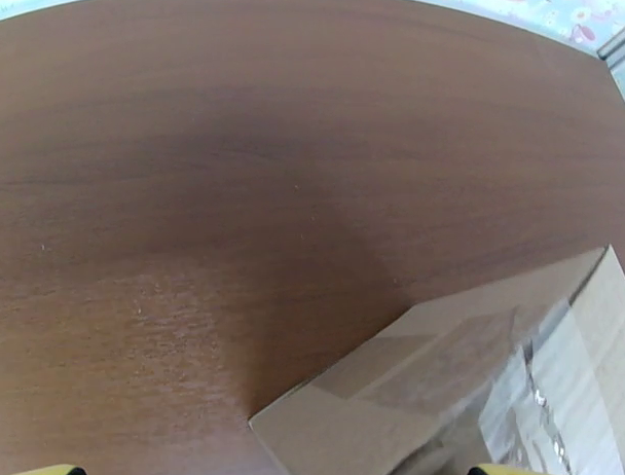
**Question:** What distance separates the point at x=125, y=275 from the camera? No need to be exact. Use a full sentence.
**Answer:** The distance from the camera to the point at x=125, y=275 is 24 cm.

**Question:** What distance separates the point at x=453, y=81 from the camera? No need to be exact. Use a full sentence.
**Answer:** The distance from the camera to the point at x=453, y=81 is 36 cm.

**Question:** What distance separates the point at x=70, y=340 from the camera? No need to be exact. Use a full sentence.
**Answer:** The distance from the camera to the point at x=70, y=340 is 22 cm.

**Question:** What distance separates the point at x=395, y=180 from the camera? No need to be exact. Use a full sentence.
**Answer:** The distance from the camera to the point at x=395, y=180 is 31 cm.

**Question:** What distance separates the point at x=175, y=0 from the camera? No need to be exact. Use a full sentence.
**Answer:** The distance from the camera to the point at x=175, y=0 is 31 cm.

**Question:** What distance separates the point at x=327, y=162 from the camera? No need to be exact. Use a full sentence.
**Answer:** The distance from the camera to the point at x=327, y=162 is 29 cm.

